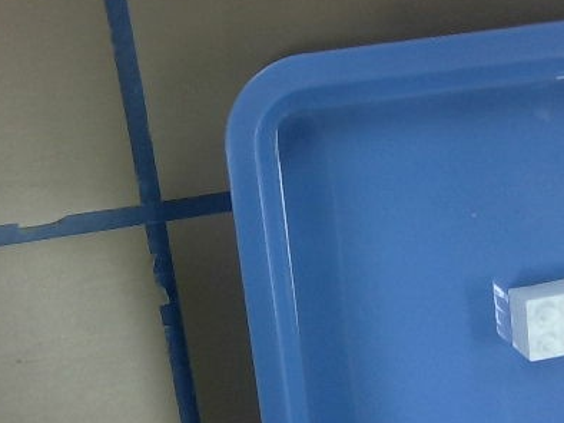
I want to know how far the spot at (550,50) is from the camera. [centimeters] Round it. 29 centimeters.
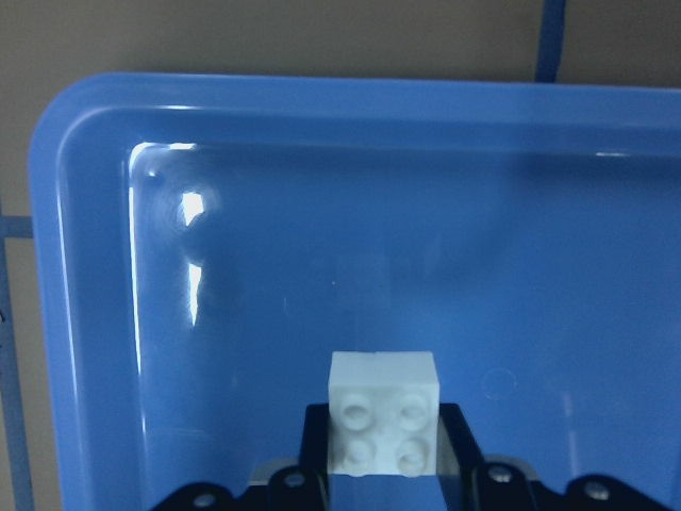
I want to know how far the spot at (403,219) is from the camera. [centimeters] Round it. 22 centimeters.
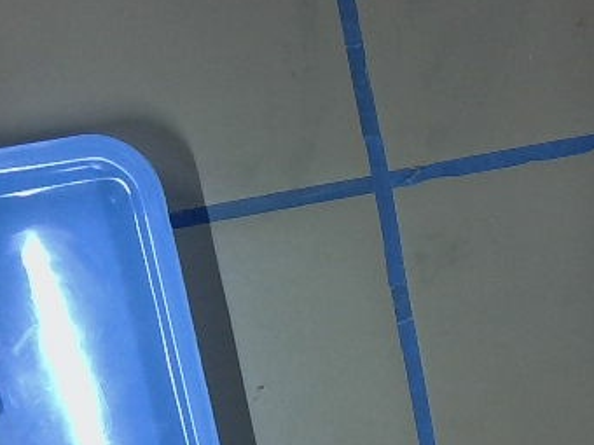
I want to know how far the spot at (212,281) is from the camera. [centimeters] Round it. 48 centimeters.
